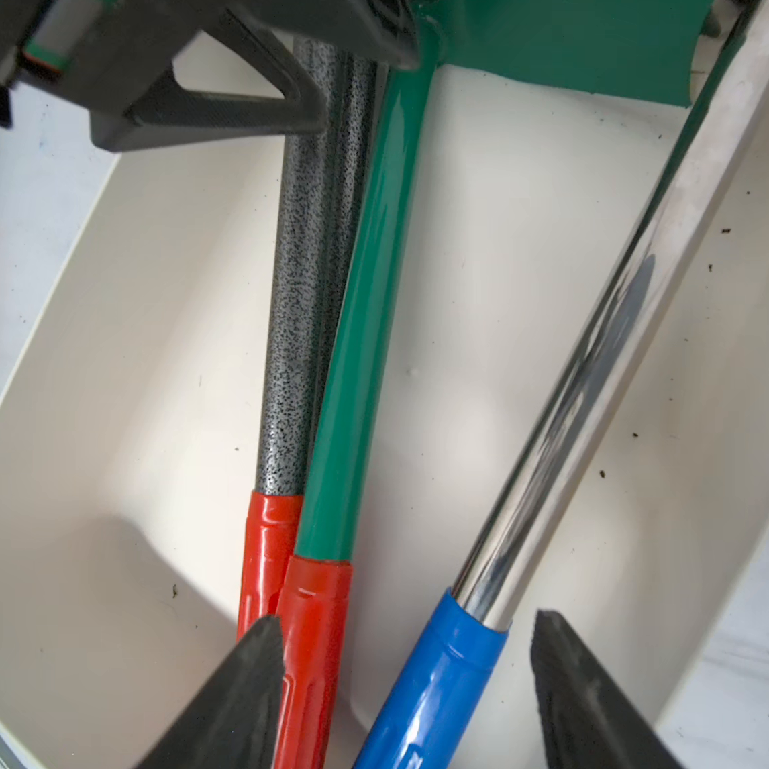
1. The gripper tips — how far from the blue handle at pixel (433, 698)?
The fingertips are 79 mm from the blue handle at pixel (433, 698).
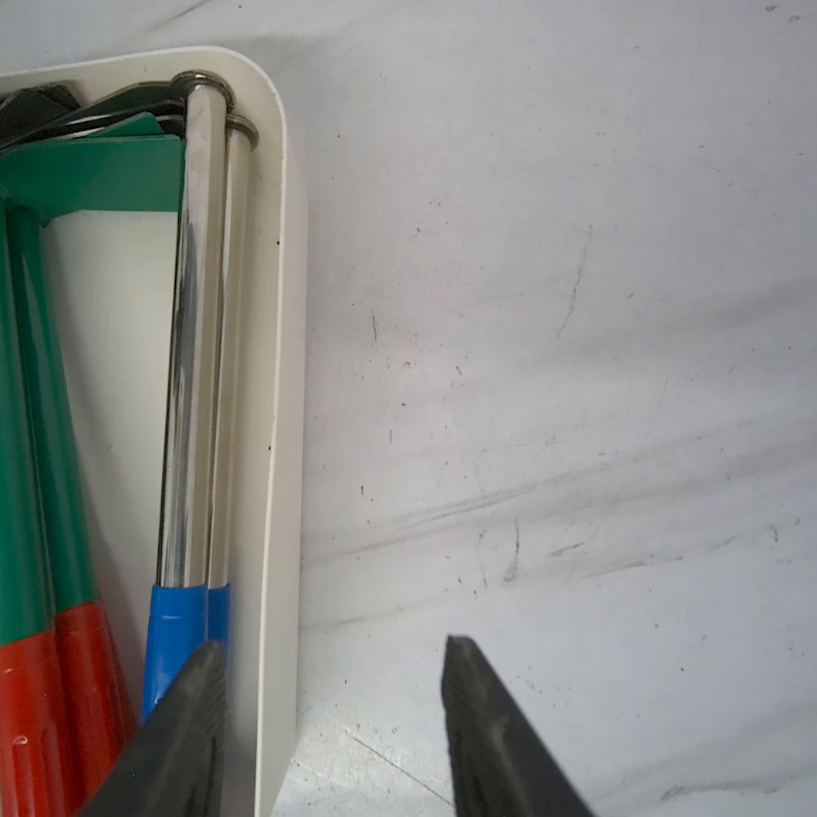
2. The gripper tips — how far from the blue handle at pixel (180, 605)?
The fingertips are 163 mm from the blue handle at pixel (180, 605).
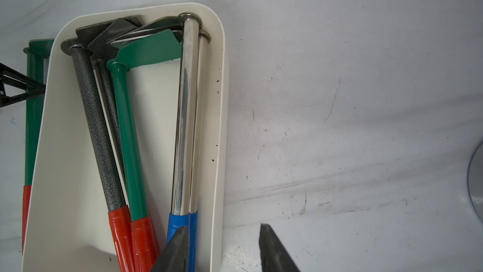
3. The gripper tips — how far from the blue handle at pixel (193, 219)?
The fingertips are 168 mm from the blue handle at pixel (193, 219).
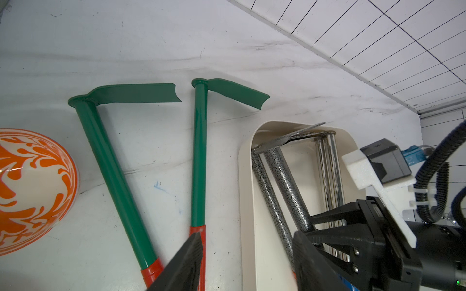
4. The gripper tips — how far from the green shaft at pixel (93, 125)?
The fingertips are 242 mm from the green shaft at pixel (93, 125).
